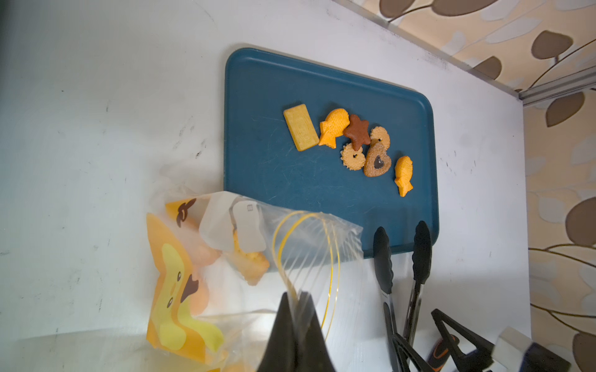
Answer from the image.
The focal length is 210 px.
**Question:** How far does the camera sit from the spot at pixel x=408, y=250? In mm, please. Roughly is fine. Spell it out.
**Answer:** three hundred fifty-six millimetres

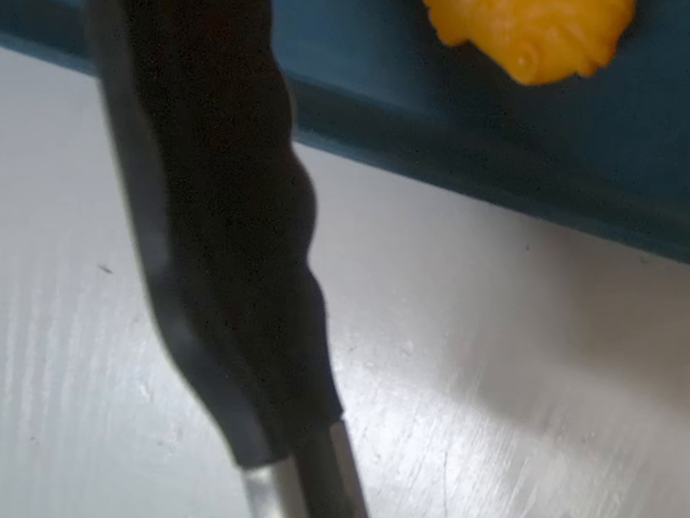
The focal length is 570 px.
**Question:** How far does the camera sit from the spot at pixel x=167, y=383? In mm, please. Roughly is fine. Spell it out.
**Answer:** one hundred fifty-three millimetres

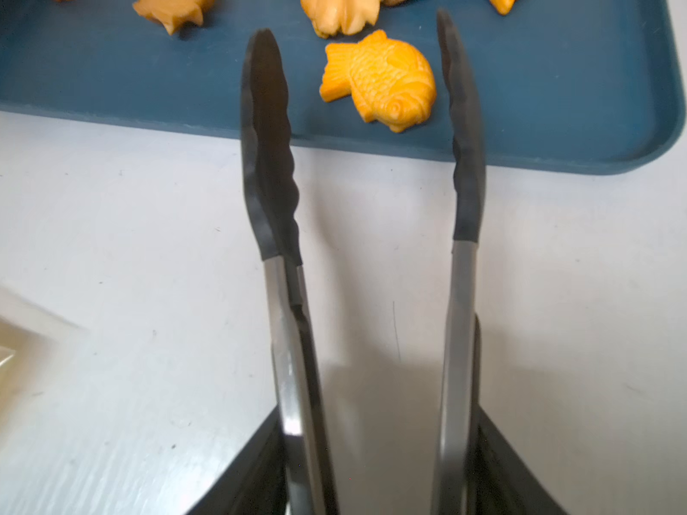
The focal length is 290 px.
**Question:** How far does the camera sit from the spot at pixel x=579, y=384? In mm, please. Roughly is fine. Spell it out.
**Answer:** one hundred two millimetres

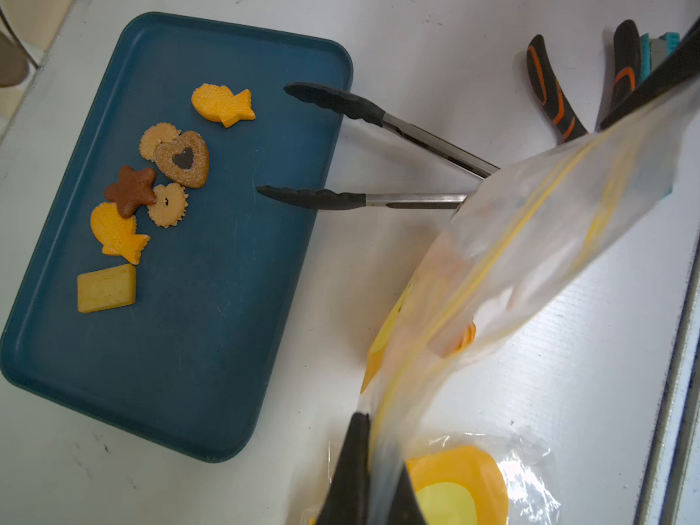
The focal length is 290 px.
**Question:** How far does the camera sit from the spot at pixel x=178, y=195? In mm, please. Roughly is fine. Spell it out.
**Answer:** two hundred ninety-four millimetres

